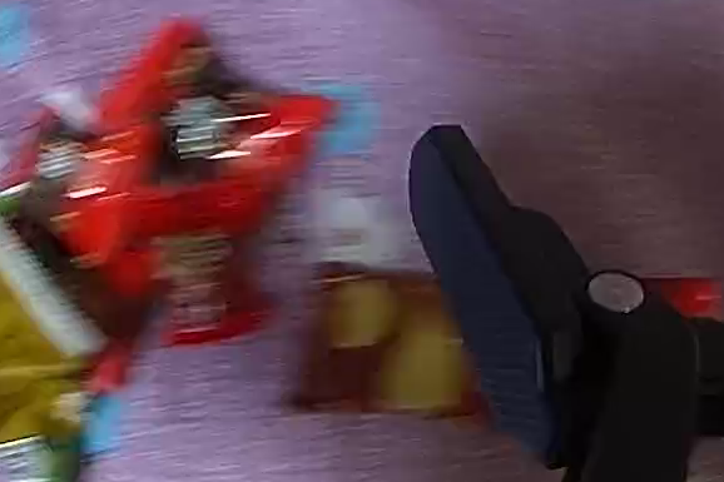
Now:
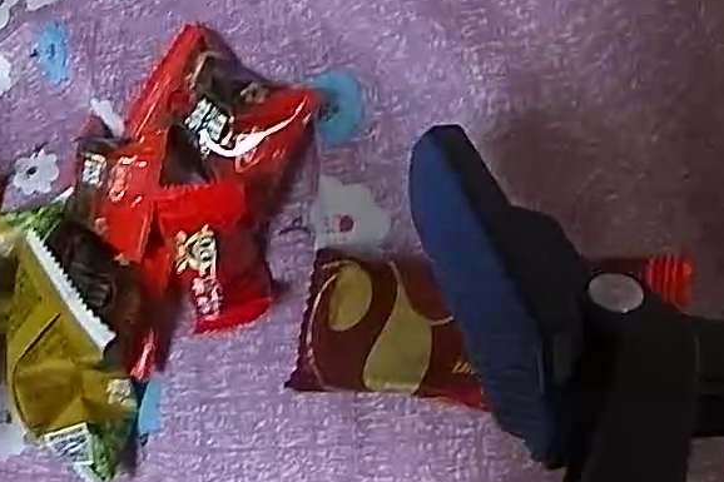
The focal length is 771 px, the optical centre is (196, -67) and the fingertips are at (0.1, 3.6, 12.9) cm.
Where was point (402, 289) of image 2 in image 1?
[412, 307]
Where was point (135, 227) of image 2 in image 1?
[103, 228]
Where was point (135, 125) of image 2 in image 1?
[110, 120]
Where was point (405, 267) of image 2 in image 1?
[412, 282]
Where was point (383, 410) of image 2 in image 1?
[389, 433]
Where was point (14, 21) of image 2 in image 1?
out of view
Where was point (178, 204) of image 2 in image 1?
[158, 207]
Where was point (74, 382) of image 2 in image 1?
[27, 392]
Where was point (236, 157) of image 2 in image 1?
[223, 160]
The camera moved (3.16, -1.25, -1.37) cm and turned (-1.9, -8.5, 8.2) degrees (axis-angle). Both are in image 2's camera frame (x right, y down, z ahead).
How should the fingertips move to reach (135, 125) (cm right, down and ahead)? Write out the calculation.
In image 1: (110, 120)
Lens distortion: small
Corrected for the turn = (110, 120) rotated by (1.9, 8.5, -8.2) degrees = (250, 95)
Parallax in x = 250 - 135 = 115 px
Pixels from centre = 250 - 196 = 54 px
Depth = (focal length × move right - pixels from centre × move ahead) / parallax = (771 × 3.16 - 54 × (-1.37)) / 115 = (2436.36 - (-73.98)) / 115 = 2510.34 / 115 = 21.8 cm
Right of the camera ≈ -1.8 cm
Down from the camera ≈ 5.6 cm
Offset = (right, down, depth) - fingertips = (-1.8, 5.6, 21.8) - (0.1, 3.6, 12.9) = (-1.9, 2.0, 8.9) cm
Would closing now pinch that exact spot? no
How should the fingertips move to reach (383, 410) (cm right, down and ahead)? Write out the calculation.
In image 1: (389, 433)
Lens distortion: too large to triangulate
Depth by eye ≈ 13.7 cm
Right of the camera ≈ 3.9 cm
Down from the camera ≈ 10.1 cm
Offset = (right, down, depth) - fingertips = (3.9, 10.1, 13.7) - (0.1, 3.6, 12.9) = (3.8, 6.5, 0.8) cm
Would closing now pinch that exact spot? no
